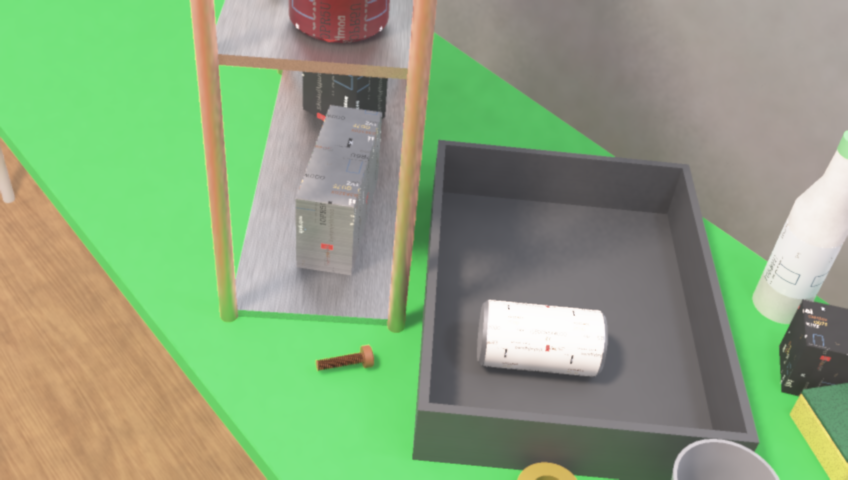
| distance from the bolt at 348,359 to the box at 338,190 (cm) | 17.6 |
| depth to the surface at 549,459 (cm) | 85.2 |
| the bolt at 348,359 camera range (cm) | 92.8 |
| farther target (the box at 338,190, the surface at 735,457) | box at 338,190 |
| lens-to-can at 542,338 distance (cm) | 90.8 |
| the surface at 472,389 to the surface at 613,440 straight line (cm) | 15.9 |
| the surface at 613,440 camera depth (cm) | 82.8 |
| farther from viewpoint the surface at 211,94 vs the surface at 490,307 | surface at 490,307 |
